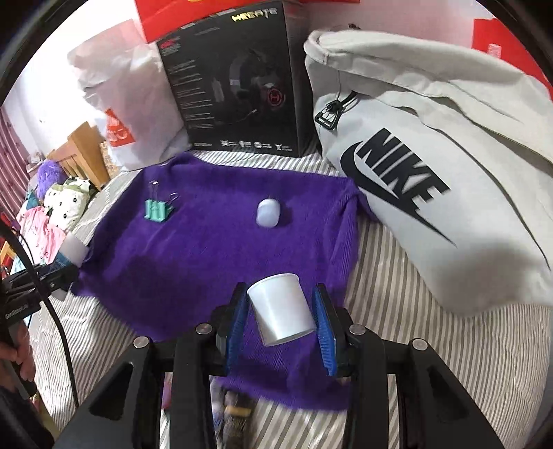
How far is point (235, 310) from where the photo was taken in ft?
0.29

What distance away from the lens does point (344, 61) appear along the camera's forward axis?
14.0cm

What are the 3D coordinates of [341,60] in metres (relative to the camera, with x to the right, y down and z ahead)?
(0.055, -0.159, 0.139)

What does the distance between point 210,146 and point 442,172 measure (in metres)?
0.35

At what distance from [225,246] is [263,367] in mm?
127

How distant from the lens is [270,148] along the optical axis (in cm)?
30.8

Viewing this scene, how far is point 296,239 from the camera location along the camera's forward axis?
214 mm

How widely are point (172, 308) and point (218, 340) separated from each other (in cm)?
14.6

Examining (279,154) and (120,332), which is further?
(279,154)

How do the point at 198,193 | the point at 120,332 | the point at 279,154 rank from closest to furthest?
1. the point at 120,332
2. the point at 198,193
3. the point at 279,154

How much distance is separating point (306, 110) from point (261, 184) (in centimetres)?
12.7

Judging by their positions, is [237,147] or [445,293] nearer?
[445,293]

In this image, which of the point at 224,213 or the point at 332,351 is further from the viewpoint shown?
the point at 224,213

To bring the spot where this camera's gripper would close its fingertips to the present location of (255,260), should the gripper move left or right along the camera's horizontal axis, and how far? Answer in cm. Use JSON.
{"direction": "left", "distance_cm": 2.6}

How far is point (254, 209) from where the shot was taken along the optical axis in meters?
0.24

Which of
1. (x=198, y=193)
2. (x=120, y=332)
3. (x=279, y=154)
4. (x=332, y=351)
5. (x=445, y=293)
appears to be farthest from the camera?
(x=279, y=154)

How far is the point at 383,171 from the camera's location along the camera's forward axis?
0.17 metres

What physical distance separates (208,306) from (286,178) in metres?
0.16

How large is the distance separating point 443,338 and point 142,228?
1.243 ft

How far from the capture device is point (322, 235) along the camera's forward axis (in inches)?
8.23

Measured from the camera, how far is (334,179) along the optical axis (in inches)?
8.32

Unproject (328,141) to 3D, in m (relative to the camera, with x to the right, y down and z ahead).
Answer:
(0.058, -0.114, 0.237)

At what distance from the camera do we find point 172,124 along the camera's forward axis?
1.019 ft

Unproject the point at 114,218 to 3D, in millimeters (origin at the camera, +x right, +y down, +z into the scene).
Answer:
(-253, -25, 248)

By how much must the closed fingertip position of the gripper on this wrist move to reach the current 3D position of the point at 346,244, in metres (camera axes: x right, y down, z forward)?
(0.053, -0.029, 0.041)

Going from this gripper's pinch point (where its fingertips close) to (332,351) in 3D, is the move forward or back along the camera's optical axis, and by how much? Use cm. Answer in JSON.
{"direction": "back", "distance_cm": 6.1}

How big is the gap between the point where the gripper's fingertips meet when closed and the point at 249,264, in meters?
0.08
